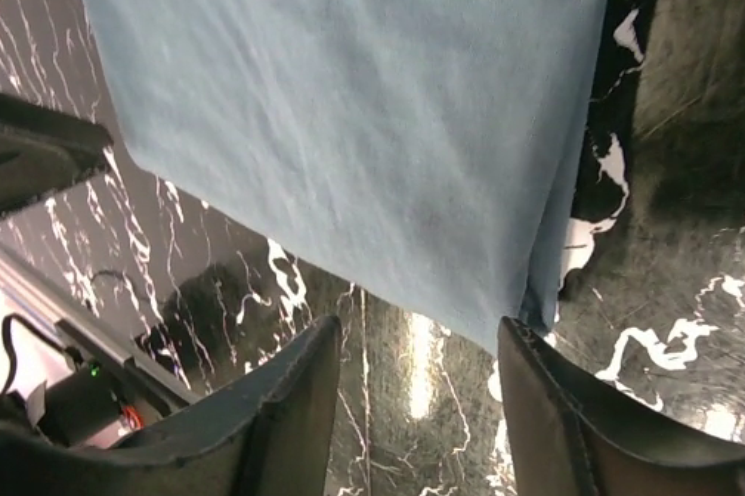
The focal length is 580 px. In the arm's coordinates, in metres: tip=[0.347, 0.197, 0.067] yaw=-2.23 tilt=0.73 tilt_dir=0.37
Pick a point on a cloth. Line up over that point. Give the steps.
Cloth: pixel (354, 68)
Spot straight below the gripper: (505, 259)
Error right in the image ~ -0.057 m
Error up in the image ~ 0.052 m
Image right, in the arm's axes = (cos(yaw), sin(yaw)) = (cos(-2.23), sin(-2.23)) = (-0.612, -0.790)
Image up, in the arm's axes = (-sin(yaw), cos(yaw)) = (0.790, -0.612)
Move = error right * image right + error up * image up = -0.057 * (-0.612, -0.790) + 0.052 * (0.790, -0.612) = (0.076, 0.013) m
New position = tip + move = (0.347, 0.197) + (0.076, 0.013) = (0.423, 0.210) m
Length of the move = sqrt(0.076**2 + 0.013**2) = 0.077 m
Lined up to begin with (within 0.02 m)? 0.077 >= 0.02, so no
